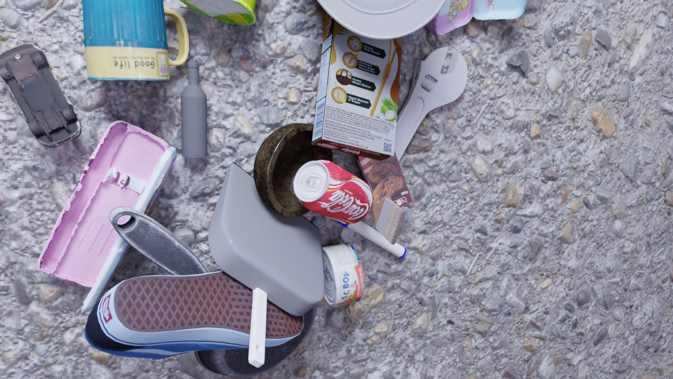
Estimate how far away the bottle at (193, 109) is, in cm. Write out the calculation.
Endpoints: (192, 61), (194, 158)
True span ≈ 11.8 cm
Span in the image = √((194 − 192)² + (158 − 61)²) = 97 px
Focal length ≈ 480 px
Distance from the camera = focal length × true span / span in the image = 480 × 11.8 / 97 = 58.4 cm
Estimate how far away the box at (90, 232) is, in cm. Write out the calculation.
Endpoints: (170, 146), (81, 312)
True span ≈ 21.1 cm
Span in the image = √((170 − 81)² + (312 − 146)²) = 188 px
Distance from the camera = focal length × true span / span in the image = 480 × 21.1 / 188 = 53.9 cm
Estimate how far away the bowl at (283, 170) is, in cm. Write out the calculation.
Endpoints: (311, 123), (272, 209)
True span ≈ 12.2 cm
Span in the image = √((311 − 272)² + (209 − 123)²) = 94 px
Distance from the camera = focal length × true span / span in the image = 480 × 12.2 / 94 = 62.3 cm
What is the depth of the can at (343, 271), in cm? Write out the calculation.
Endpoints: (342, 243), (345, 304)
True span ≈ 8.7 cm
Span in the image = √((345 − 342)² + (304 − 243)²) = 61 px
Distance from the camera = focal length × true span / span in the image = 480 × 8.7 / 61 = 68.5 cm
